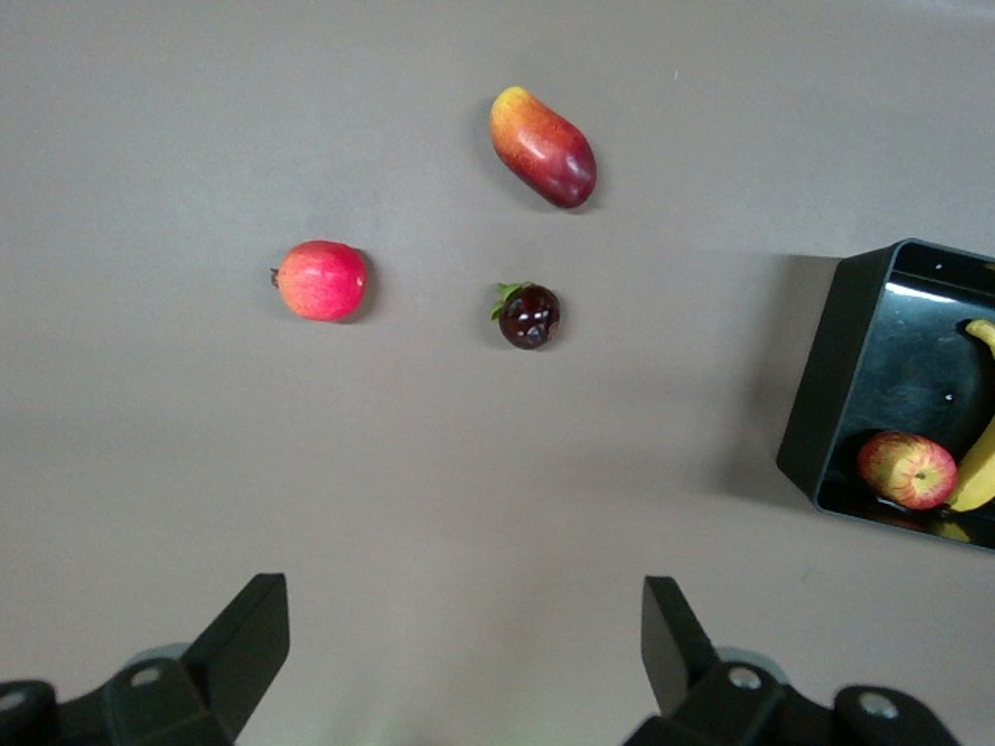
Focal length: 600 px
Does the small dark fruit at (526, 311) measure less than 90mm from side to side? Write 1 for yes and 0 for no.
Answer:
1
Let's figure out how wide the mango-like fruit at (537, 143) is. Answer in mm. Leave out the unit.
Answer:
63
What's the camera's distance to the mango-like fruit at (537, 143)? Answer in mm. Leave out the unit.
Answer:
527
What's the depth to the banana at (969, 477)? Answer in mm. Leave out the unit.
Answer:
561
Give the true size of the mango-like fruit at (537, 143) along its longest axis. Answer in mm. Leave out the unit.
Answer:
117
